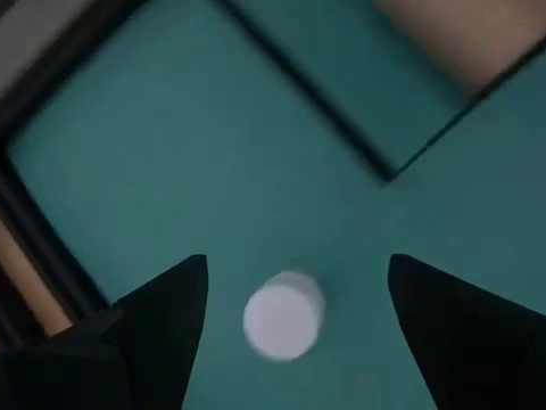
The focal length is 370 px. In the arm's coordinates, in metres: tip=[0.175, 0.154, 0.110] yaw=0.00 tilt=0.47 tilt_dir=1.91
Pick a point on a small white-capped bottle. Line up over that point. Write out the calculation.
Small white-capped bottle: at (284, 317)
Where the gripper would land: (314, 258)
Gap right in the picture ≈ -0.009 m
Gap up in the picture ≈ -0.020 m
Picture right, in the arm's axes = (cos(yaw), sin(yaw)) = (cos(0.00), sin(0.00)) = (1.000, 0.000)
Picture up, in the arm's axes = (-sin(yaw), cos(yaw)) = (0.000, 1.000)
Move = gap right × picture right + gap up × picture up = -0.009 × (1.000, 0.000) + (-0.020) × (0.000, 1.000) = (-0.009, -0.020) m
Target = tip + move = (0.175, 0.154) + (-0.009, -0.020) = (0.166, 0.134) m
Length of the move = √((-0.009)² + (-0.020)²) = 0.022 m
Lined up already (within 0.02 m)? 0.022 ≥ 0.02, so no
